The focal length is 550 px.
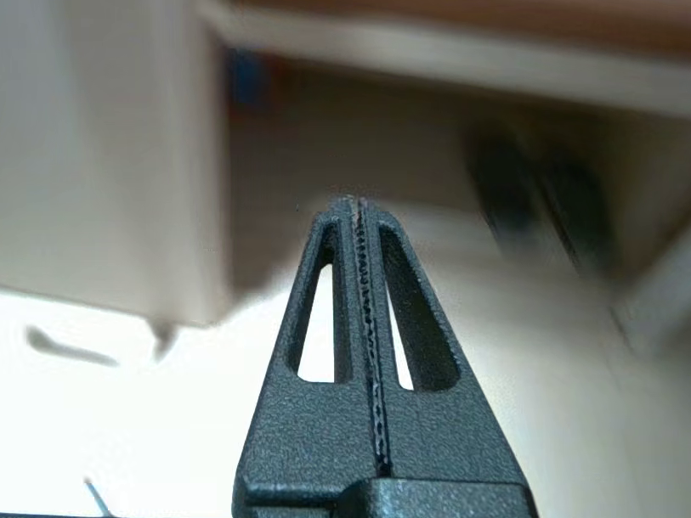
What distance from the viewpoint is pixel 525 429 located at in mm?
883

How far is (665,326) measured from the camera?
955mm

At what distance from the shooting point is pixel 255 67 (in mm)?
1051

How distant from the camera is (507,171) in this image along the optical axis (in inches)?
41.86

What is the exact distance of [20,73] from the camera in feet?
1.673

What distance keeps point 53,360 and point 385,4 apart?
2.353 feet

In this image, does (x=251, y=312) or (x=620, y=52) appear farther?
(x=251, y=312)

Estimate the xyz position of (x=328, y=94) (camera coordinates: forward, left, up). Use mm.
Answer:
(1158, 41, 349)

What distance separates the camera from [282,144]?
3.530 feet

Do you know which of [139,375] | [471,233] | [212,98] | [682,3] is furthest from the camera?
[471,233]

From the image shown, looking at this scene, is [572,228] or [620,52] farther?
[572,228]

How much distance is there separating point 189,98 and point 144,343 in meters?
0.495

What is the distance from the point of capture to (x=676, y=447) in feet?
2.944

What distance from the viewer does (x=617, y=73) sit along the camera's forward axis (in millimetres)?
709

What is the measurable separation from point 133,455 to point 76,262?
29.3 cm

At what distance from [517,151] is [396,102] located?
0.873 feet

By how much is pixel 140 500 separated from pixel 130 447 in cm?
7.6

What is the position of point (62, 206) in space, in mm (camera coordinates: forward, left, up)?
(673, 364, 67)

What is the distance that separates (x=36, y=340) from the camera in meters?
0.848

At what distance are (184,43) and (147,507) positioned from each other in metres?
0.611

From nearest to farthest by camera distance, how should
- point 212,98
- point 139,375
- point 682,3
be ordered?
point 212,98 → point 682,3 → point 139,375

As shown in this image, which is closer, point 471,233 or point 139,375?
point 139,375

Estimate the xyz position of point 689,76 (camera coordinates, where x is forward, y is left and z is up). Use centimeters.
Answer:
(71.8, -42.9, 23.0)
